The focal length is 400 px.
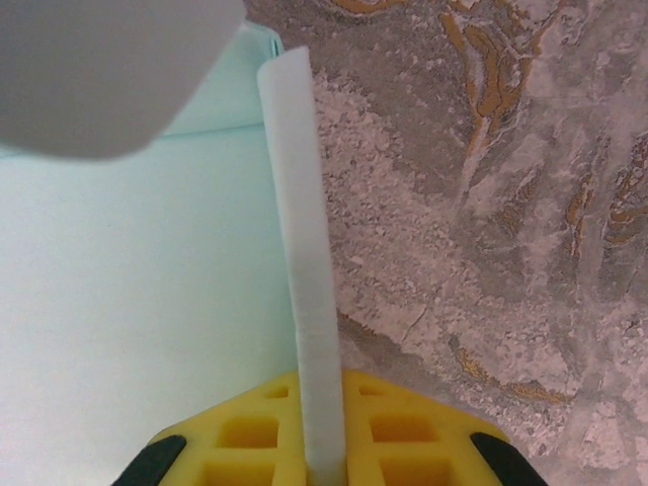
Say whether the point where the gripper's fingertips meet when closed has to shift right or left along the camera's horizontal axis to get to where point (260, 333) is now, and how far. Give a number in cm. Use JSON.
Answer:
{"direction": "left", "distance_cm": 1.7}

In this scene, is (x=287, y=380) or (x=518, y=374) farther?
(x=518, y=374)

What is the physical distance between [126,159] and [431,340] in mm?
88

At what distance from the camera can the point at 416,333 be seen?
0.103 metres

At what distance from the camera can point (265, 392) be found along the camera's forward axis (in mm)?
81

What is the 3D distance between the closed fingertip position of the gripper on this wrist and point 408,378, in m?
0.023

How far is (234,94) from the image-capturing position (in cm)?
9.3

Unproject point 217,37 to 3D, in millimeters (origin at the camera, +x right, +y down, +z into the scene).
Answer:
(-25, -48, 91)

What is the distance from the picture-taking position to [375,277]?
101 mm

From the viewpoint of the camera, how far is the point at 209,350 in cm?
9.8

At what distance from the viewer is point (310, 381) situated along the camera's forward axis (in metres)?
0.061

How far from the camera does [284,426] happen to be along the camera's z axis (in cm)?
6.7

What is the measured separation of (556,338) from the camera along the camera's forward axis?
0.106m

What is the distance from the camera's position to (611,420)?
0.110 metres

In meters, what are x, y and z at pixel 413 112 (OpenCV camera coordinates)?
(0.022, -0.032, 0.098)

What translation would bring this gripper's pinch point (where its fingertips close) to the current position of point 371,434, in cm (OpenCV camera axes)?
(0.6, -0.4, -3.0)

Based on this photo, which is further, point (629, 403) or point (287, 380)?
point (629, 403)

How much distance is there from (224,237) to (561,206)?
0.286 ft

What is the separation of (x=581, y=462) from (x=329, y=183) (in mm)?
105

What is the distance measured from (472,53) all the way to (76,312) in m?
0.116

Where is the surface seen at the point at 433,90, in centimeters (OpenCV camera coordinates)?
(2.7, -3.8, 9.7)

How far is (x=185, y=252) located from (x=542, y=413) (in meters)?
0.104

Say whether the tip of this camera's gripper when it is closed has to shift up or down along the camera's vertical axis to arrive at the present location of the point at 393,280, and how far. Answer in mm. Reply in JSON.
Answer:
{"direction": "up", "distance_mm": 26}
